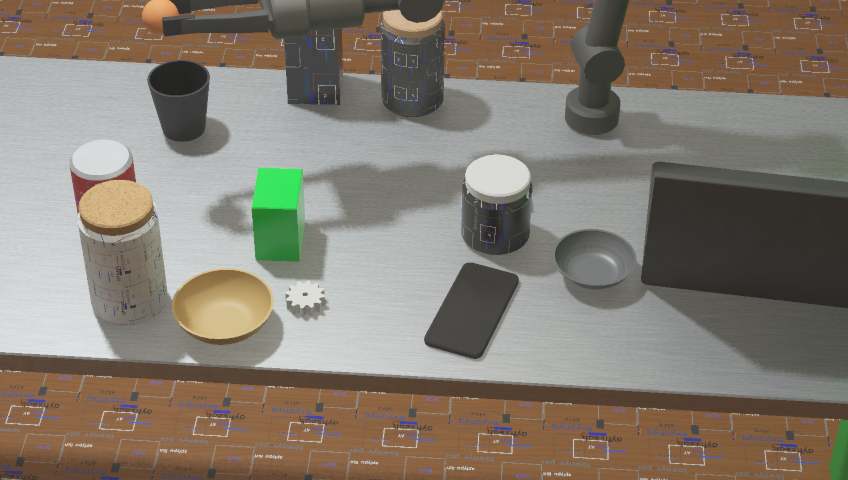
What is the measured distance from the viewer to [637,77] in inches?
141.44

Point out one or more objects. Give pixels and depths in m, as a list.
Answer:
- phone [471, 310]: 1.986 m
- bowl [594, 258]: 2.060 m

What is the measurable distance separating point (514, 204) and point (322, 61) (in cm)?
37.5

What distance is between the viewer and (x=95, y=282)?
193.6 cm

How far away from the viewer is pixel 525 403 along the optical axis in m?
2.908

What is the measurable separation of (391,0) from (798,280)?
57.7cm

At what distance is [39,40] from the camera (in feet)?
12.045

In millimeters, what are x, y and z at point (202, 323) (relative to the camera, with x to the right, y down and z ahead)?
(-253, 96, 1972)

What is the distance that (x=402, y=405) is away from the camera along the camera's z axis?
2.902 m

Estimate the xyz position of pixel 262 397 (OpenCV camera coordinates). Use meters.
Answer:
(-0.273, 0.266, 2.913)

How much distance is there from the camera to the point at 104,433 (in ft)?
9.351

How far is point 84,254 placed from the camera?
6.310 ft

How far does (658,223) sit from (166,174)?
0.640 metres

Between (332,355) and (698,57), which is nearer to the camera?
(332,355)

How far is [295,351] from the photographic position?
1.946 metres

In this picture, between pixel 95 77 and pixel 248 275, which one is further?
pixel 95 77

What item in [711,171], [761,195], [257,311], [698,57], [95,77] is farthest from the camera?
[698,57]

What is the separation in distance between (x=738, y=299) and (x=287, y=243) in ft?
1.750
